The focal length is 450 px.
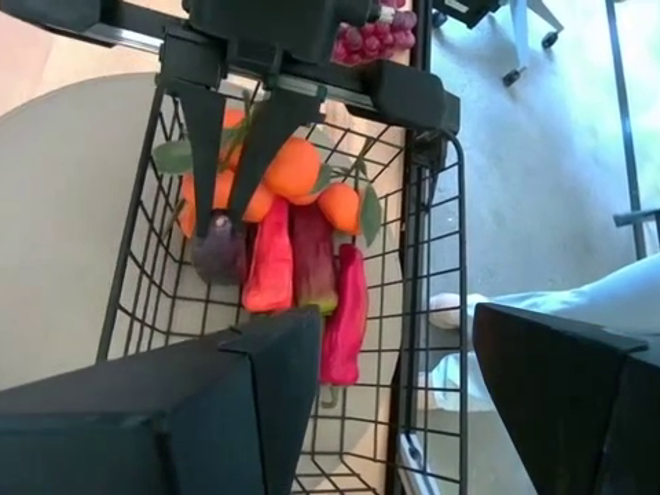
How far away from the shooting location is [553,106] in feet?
7.16

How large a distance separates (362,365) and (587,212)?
6.592 feet

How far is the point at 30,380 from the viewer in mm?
310

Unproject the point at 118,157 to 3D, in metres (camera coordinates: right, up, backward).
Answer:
(-0.173, 0.074, -0.374)

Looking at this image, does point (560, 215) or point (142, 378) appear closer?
point (142, 378)

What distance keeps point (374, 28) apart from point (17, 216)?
368 millimetres

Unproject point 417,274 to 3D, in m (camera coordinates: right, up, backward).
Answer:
(0.092, -0.028, -0.463)

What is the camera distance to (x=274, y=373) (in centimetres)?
7.2

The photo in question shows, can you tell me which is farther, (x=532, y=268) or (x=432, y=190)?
(x=532, y=268)

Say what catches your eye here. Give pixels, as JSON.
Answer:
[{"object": "purple toy vegetable", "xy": [219, 255]}]

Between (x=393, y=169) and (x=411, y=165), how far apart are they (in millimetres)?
21

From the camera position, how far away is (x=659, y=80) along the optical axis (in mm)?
2669

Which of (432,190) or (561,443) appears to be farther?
(432,190)

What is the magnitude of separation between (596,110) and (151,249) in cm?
261.7

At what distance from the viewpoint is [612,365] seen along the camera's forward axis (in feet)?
0.21

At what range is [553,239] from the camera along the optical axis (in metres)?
1.86

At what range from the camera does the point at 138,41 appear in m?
0.20

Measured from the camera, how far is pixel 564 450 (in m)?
0.07
